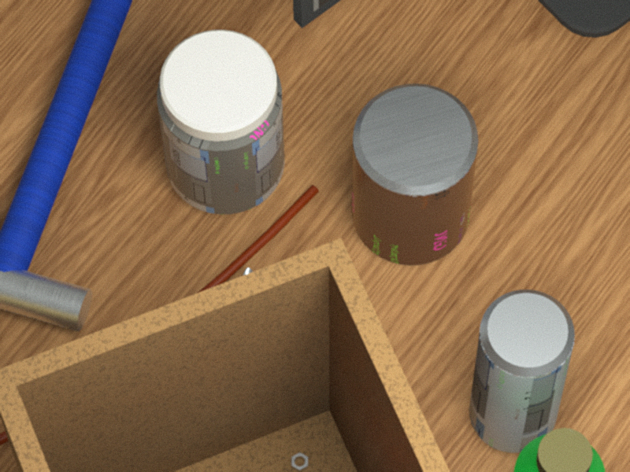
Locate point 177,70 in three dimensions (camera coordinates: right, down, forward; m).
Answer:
(-0.082, -0.098, 1.510)

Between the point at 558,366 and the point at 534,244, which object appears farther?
the point at 534,244

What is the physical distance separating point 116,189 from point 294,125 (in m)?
0.12

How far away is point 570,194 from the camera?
1.60 metres

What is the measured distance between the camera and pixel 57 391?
1343 mm

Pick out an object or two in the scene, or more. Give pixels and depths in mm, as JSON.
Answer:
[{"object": "nut", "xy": [295, 459], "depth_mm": 1524}]

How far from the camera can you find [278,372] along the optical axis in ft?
4.76

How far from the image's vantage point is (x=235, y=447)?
1.53 metres

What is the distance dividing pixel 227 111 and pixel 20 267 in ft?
0.56

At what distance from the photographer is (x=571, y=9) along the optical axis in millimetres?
1646

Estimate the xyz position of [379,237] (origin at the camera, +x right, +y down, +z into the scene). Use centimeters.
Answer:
(3.9, 0.1, 155.5)

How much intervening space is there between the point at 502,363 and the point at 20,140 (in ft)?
1.25

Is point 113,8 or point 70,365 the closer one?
point 70,365

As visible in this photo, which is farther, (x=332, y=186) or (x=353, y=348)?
(x=332, y=186)

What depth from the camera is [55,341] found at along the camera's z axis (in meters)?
1.56

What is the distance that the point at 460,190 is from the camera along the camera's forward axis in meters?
1.51

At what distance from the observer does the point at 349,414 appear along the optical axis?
1.47 m

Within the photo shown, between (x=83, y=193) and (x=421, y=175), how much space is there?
240 mm
